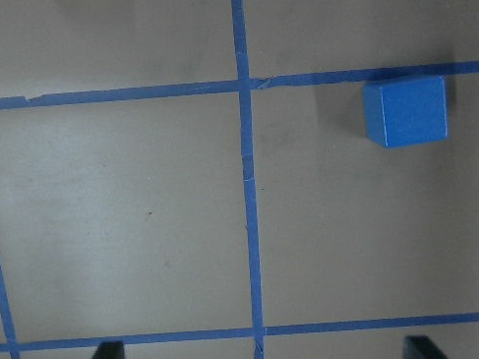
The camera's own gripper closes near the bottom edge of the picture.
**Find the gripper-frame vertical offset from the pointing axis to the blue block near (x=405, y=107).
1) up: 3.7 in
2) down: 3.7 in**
1)

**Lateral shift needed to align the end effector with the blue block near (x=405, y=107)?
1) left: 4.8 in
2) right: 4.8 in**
2)

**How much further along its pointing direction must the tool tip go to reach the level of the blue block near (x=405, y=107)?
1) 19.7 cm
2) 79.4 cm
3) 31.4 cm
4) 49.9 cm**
1)

